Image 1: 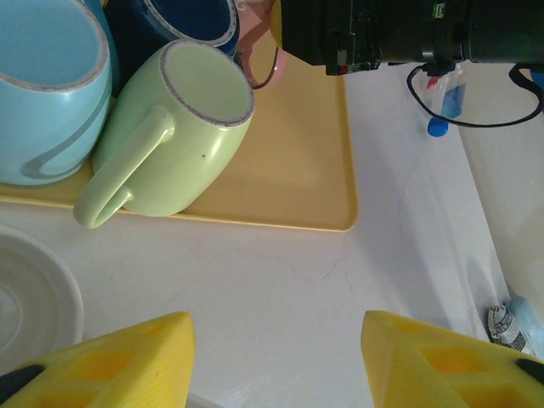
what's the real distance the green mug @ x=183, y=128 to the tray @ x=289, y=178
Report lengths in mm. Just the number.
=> 194
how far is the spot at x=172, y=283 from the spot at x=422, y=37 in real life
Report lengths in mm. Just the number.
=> 236
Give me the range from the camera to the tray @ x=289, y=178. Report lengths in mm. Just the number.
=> 352
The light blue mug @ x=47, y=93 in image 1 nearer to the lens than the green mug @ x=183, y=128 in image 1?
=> yes
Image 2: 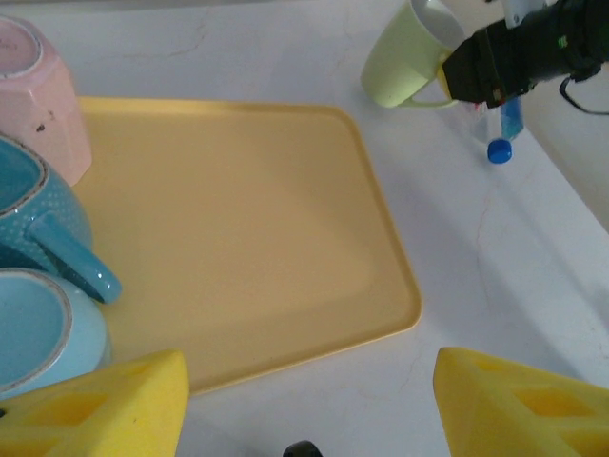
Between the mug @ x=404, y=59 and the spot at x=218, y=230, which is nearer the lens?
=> spot at x=218, y=230
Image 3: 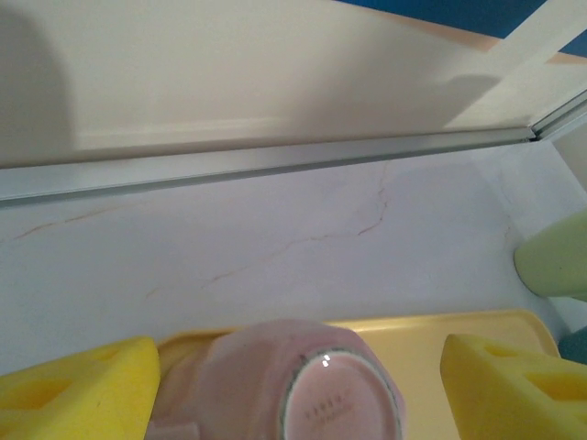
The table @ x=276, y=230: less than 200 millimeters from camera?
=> no
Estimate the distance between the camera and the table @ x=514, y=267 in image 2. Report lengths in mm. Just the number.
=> 472
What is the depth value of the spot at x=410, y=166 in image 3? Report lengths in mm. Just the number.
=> 393
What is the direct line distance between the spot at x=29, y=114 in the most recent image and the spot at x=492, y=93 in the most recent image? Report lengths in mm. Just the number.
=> 464
